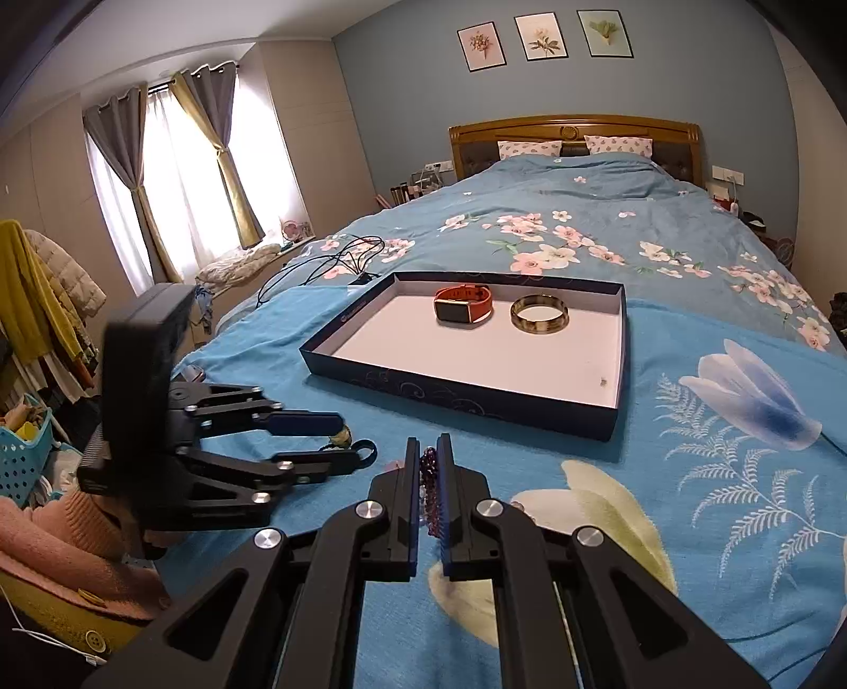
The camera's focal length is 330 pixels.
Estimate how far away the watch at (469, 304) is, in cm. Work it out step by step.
Real size ~ 6.3 cm
Opposite edges: (434, 304), (492, 304)
Apparent size = 492 - 434 = 58 px
Distance = focal length * real size / apparent size = 330 * 6.3 / 58 = 35.8 cm
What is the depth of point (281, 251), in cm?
224.5
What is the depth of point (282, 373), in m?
0.354
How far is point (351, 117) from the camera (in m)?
2.283
